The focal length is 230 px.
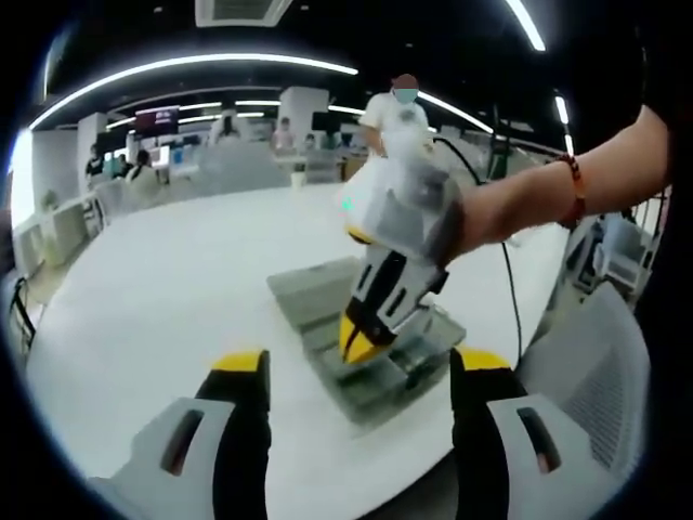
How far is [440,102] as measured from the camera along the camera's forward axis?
3859 millimetres

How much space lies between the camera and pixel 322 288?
337 mm

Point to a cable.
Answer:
(511, 283)

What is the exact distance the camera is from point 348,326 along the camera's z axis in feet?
0.69

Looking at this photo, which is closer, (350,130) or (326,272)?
(326,272)

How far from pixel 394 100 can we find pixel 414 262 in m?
1.76

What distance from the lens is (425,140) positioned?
0.379 ft

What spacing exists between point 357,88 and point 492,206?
5.16 metres

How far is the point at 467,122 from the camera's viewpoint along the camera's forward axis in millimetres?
4202

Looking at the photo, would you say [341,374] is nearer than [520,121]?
Yes

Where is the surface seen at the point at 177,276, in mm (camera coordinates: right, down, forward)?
(-359, 46, 358)

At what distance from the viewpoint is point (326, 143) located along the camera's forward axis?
3.74 metres

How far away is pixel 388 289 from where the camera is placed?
19.7cm

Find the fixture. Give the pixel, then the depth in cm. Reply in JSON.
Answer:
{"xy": [314, 298], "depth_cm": 31.4}

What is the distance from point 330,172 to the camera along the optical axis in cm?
322.6

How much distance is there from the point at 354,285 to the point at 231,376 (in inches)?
5.95

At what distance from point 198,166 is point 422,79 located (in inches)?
177.38

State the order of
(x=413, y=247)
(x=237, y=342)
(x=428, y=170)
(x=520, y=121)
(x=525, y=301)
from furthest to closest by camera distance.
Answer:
1. (x=520, y=121)
2. (x=525, y=301)
3. (x=237, y=342)
4. (x=413, y=247)
5. (x=428, y=170)

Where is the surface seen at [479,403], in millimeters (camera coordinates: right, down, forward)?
(45, 55, 62)
